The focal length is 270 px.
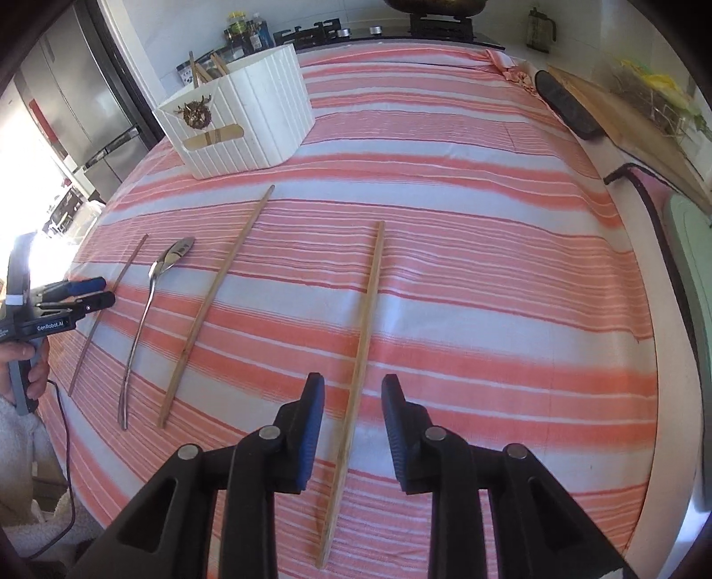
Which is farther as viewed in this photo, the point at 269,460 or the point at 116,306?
the point at 116,306

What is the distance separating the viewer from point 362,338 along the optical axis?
0.163 meters

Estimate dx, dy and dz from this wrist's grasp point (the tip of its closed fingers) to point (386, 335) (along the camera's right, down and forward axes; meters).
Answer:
(0.020, -0.020, 0.032)

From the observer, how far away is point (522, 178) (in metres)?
0.197

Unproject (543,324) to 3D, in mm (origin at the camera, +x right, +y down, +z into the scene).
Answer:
(123, 11, 143)

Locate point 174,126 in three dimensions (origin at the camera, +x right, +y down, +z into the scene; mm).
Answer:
(-202, -208, 211)

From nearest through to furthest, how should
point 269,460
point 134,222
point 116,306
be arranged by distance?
1. point 269,460
2. point 116,306
3. point 134,222

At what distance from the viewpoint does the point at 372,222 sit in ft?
0.663

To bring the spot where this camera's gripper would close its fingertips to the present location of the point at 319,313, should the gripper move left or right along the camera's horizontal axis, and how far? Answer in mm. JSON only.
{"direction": "left", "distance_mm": 21}

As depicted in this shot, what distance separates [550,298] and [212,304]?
0.247 m

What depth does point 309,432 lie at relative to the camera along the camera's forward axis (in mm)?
81

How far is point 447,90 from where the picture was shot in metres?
0.309

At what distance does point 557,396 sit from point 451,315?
8.7cm

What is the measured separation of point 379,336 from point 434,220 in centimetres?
10.0

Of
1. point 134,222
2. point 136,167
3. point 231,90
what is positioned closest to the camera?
point 231,90

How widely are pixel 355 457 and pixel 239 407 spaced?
7.9 centimetres

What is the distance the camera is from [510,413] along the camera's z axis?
12.7 centimetres

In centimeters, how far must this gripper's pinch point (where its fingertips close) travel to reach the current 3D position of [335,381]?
2.8

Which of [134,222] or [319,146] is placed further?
[134,222]

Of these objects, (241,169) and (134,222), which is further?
(134,222)

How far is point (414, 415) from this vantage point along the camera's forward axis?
0.090 m

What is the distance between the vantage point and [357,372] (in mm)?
154

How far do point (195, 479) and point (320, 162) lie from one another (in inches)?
10.93

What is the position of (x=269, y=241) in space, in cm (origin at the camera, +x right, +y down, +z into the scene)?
(-6.7, -5.5, 21.4)

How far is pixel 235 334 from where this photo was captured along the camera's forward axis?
0.588 ft

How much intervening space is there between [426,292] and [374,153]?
0.544 feet

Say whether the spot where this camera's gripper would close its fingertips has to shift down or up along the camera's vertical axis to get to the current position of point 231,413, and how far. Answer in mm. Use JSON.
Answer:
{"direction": "down", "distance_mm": 31}
